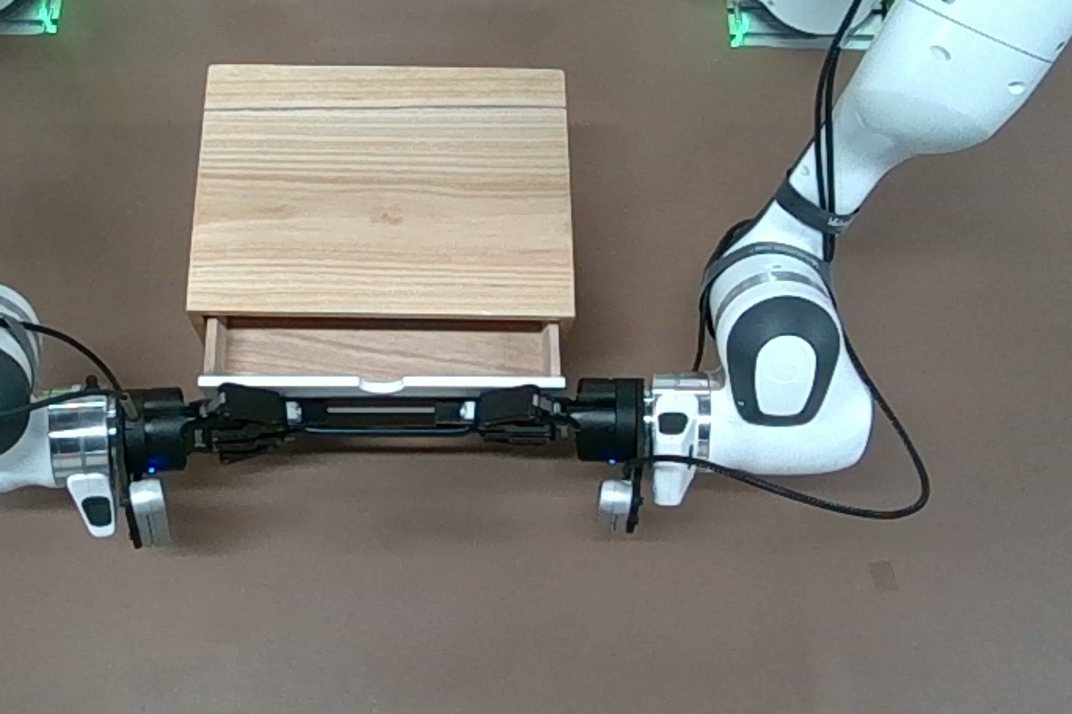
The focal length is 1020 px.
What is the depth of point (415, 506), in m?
1.071
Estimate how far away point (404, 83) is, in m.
0.986
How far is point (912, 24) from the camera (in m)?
0.681
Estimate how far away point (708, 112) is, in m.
1.223
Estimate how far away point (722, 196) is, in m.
1.189
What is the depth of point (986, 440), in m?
1.094
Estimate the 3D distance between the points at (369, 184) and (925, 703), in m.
0.743
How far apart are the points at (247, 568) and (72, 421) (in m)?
0.282
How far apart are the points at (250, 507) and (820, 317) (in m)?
0.585
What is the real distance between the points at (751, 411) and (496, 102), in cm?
38.1
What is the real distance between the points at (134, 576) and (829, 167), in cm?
75.6
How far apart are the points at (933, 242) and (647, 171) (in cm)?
33.1
